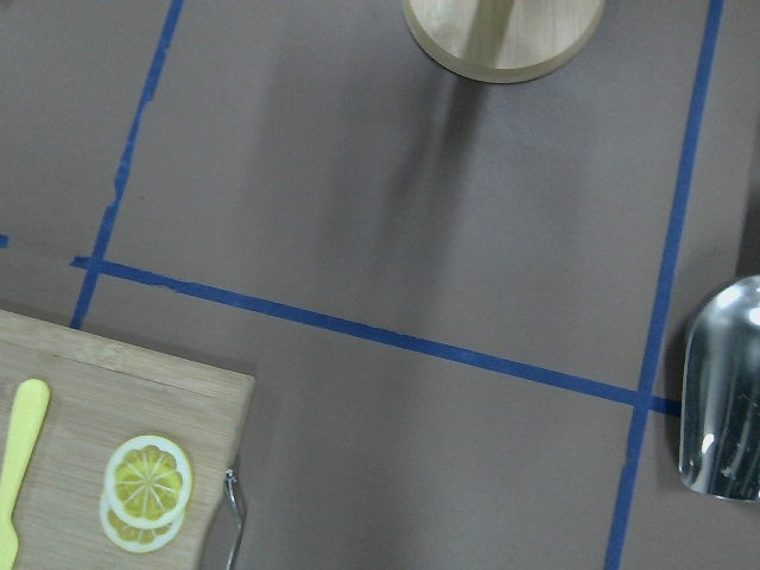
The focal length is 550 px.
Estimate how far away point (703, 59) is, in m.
0.401
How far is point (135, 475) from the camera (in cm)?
36.4
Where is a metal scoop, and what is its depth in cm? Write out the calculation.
Location: (719, 463)
Endpoints: (719, 293), (719, 496)
Apparent size = 496 - 293 = 203 px
Actual size ≈ 13.0 cm
Depth = focal length × actual size / apparent size = 550 × 13.0 / 203 = 35.2 cm
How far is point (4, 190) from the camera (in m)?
0.418
